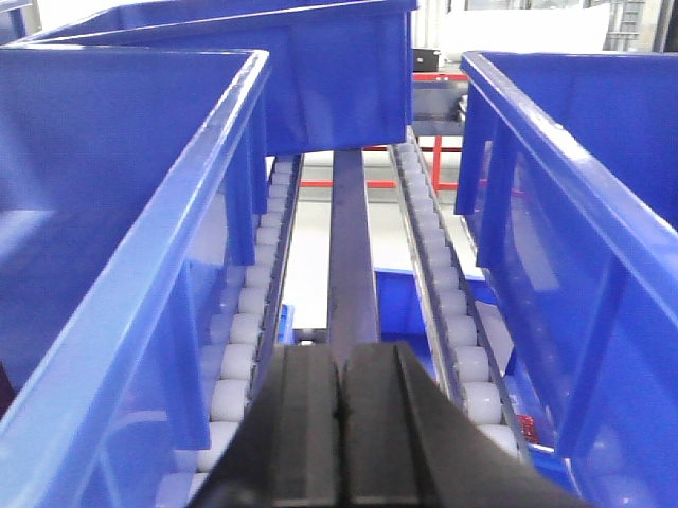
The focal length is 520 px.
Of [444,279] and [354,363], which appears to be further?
[444,279]

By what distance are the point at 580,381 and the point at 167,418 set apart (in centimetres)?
19.8

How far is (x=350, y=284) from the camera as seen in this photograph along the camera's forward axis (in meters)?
0.44

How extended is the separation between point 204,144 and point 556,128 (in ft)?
0.66

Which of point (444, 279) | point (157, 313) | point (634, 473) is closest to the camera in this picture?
point (157, 313)

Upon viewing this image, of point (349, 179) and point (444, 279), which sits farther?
point (349, 179)

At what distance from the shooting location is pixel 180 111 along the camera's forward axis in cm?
51.5

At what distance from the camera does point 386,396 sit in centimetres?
9.2

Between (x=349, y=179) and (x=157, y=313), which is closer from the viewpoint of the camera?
(x=157, y=313)

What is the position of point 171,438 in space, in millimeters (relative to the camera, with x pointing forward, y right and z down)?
(238, -75, 91)

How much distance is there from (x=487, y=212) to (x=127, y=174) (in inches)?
14.18

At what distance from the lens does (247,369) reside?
1.202 ft

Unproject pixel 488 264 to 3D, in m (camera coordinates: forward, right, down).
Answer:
(0.460, 0.132, 0.024)

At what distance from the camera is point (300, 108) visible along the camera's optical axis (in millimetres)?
650

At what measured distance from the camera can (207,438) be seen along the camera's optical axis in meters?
0.28

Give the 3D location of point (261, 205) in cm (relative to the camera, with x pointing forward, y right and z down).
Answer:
(53.1, -7.8, -3.2)

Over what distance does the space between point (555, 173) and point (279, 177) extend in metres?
0.42

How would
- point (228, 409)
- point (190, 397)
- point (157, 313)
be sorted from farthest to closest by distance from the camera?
point (228, 409), point (190, 397), point (157, 313)

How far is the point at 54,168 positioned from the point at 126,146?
3.18 inches

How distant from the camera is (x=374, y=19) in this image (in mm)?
603

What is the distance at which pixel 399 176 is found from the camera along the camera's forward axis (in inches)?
25.11

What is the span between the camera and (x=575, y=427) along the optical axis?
0.916ft

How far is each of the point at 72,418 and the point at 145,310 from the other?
0.05 metres
